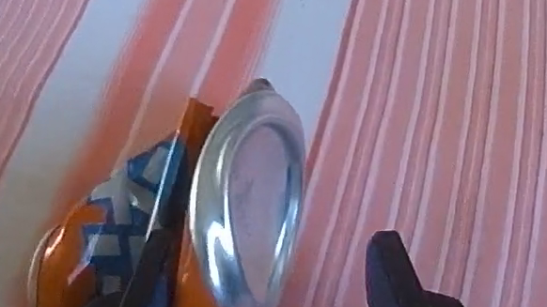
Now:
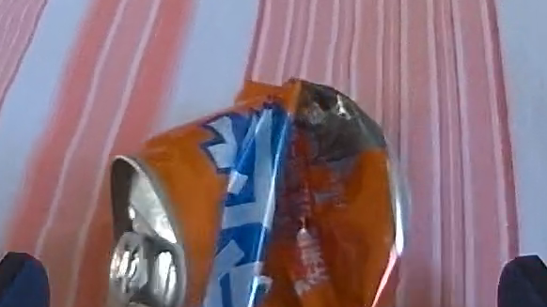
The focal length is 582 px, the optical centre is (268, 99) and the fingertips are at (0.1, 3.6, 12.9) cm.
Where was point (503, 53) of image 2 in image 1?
out of view
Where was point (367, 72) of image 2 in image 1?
[445, 166]
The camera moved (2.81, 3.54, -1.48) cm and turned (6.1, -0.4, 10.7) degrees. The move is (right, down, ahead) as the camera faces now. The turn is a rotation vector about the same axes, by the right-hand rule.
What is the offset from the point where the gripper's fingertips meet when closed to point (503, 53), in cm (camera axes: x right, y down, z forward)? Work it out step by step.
Same point in image 1: out of view, so can't triangulate
Depth ≈ 17.0 cm
Right of the camera ≈ 7.3 cm
Down from the camera ≈ -1.5 cm
Offset = (right, down, depth) − fingertips = (7.3, -1.5, 17.0) − (0.1, 3.6, 12.9) = (7.2, -5.1, 4.1) cm
Between the fingers? no
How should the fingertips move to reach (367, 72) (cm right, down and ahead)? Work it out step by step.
Same point in image 1: (445, 166)
Lens distortion: small
With the camera's turn undone = (445, 166) rotated by (-6.1, 0.4, -10.7) degrees = (467, 194)
Disparity in y = 194 − 72 = 122 px
Pixels from centre = 194 − 99 = 95 px
Depth = (focal length × move down − pixels from centre × move ahead) / disparity = (582 × 3.54 − 95 × (-1.48)) / 122 = (2060.28 − (-140.6)) / 122 = 2200.88 / 122 = 18.0 cm
Right of the camera = (x − centre x) × depth / focal length = (367 − 268) × 18.0 / 582 = 3.1 cm
Down from the camera = (y − centre y) × depth / focal length = (72 − 99) × 18.0 / 582 = -0.8 cm
Offset = (right, down, depth) − fingertips = (3.1, -0.8, 18.0) − (0.1, 3.6, 12.9) = (3.0, -4.4, 5.1) cm
Between the fingers? no
